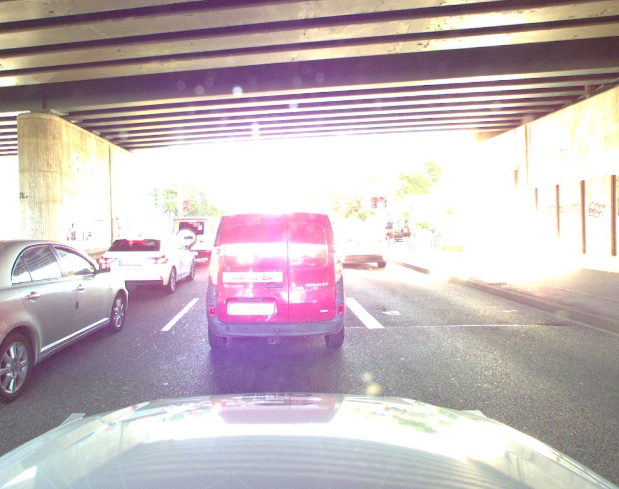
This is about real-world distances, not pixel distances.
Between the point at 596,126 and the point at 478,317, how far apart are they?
25.5 feet

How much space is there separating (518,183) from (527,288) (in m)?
7.39

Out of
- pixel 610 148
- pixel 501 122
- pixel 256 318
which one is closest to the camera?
pixel 256 318

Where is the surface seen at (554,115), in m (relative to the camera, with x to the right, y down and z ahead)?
(7.27, -3.86, 13.66)

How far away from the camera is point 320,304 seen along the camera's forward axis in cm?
526

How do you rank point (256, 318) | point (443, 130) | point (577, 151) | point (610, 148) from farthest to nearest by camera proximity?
point (443, 130)
point (577, 151)
point (610, 148)
point (256, 318)

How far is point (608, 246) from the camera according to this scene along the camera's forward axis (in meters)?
11.9

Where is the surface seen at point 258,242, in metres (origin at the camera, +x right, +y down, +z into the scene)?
(-0.65, -0.02, 5.20)

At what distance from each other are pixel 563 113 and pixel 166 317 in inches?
494

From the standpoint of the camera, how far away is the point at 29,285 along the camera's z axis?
400cm

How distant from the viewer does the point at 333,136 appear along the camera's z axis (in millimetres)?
18784

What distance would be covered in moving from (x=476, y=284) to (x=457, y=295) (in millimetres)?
1512

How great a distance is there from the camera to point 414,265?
15.5 m

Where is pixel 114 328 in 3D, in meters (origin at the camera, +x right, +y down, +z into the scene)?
(-2.95, 1.24, 6.28)

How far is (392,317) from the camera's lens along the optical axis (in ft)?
24.6

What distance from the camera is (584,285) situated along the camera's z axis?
9.69 meters

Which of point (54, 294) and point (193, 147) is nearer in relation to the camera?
point (54, 294)

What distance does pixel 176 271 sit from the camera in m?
10.5

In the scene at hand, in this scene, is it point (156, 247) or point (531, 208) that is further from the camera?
point (531, 208)

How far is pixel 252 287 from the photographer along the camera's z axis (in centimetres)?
516

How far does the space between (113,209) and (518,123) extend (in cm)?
1616

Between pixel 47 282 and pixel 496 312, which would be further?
pixel 496 312

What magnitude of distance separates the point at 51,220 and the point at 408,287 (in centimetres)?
1007
